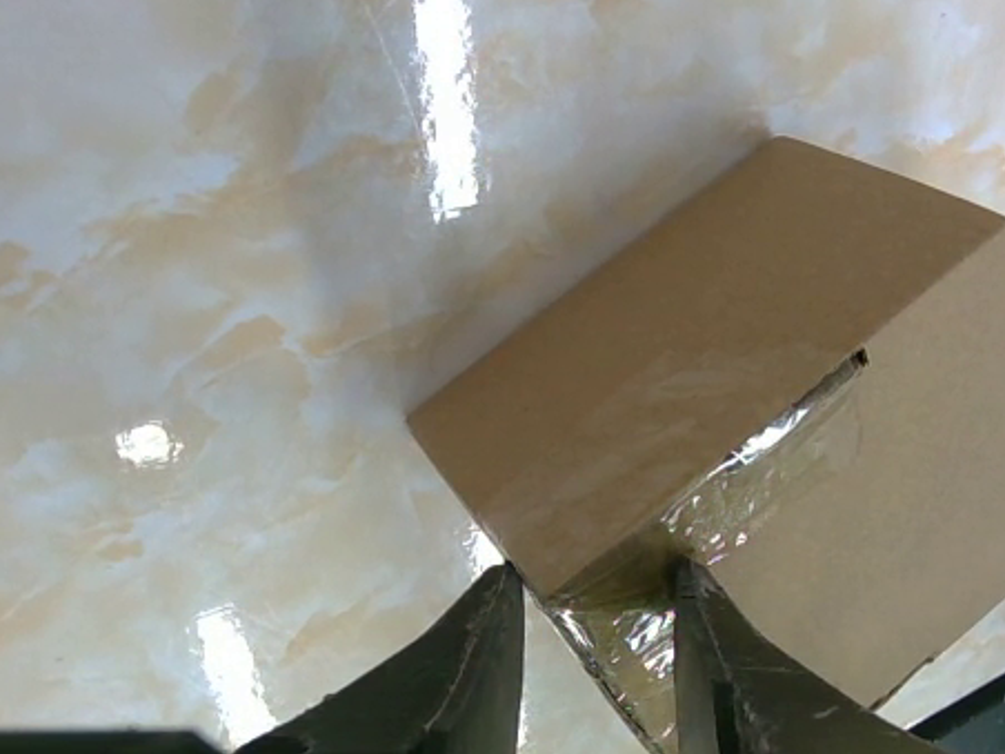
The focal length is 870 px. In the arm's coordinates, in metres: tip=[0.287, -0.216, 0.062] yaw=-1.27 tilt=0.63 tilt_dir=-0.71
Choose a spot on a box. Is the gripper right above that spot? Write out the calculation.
Box: pixel (812, 268)
Spot straight below the gripper: (595, 586)
Offset right in the image: about 0.050 m
Offset up in the image: about 0.044 m
Image right, in the arm's axes = (cos(yaw), sin(yaw)) = (cos(-1.27), sin(-1.27)) = (0.296, -0.955)
Image up, in the arm's axes = (-sin(yaw), cos(yaw)) = (0.955, 0.296)
Move = offset right * image right + offset up * image up = 0.050 * (0.296, -0.955) + 0.044 * (0.955, 0.296) = (0.057, -0.035) m
New position = tip + move = (0.287, -0.216) + (0.057, -0.035) = (0.344, -0.251) m
Distance to move = sqrt(0.057^2 + (-0.035)^2) = 0.067 m
Lined up (within 0.02 m)? 0.067 >= 0.02, so no
